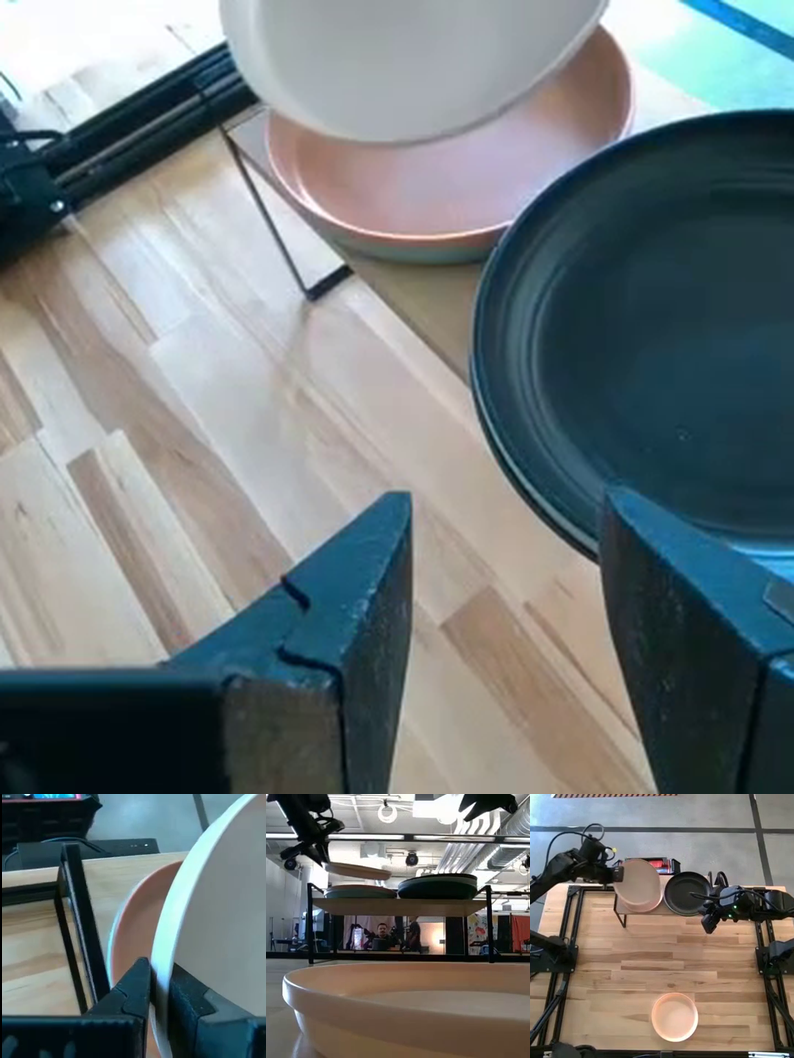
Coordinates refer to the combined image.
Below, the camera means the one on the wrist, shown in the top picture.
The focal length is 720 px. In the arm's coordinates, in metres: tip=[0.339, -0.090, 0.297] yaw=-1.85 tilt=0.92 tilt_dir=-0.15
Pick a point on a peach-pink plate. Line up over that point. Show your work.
Peach-pink plate: at (450, 189)
Spot straight below the gripper: (560, 740)
Error right in the picture ≈ -0.032 m
Error up in the picture ≈ 0.240 m
Picture right, in the arm's axes = (cos(yaw), sin(yaw)) = (cos(-1.85), sin(-1.85)) = (-0.276, -0.961)
Picture up, in the arm's axes = (-sin(yaw), cos(yaw)) = (0.961, -0.276)
Move = error right * picture right + error up * picture up = -0.032 * (-0.276, -0.961) + 0.240 * (0.961, -0.276) = (0.239, -0.035) m
Goal = tip + move = (0.339, -0.090) + (0.239, -0.035) = (0.578, -0.125) m
Distance to move = sqrt(0.239^2 + (-0.035)^2) = 0.242 m
Lined up to begin with (within 0.02 m)? 0.242 >= 0.02, so no
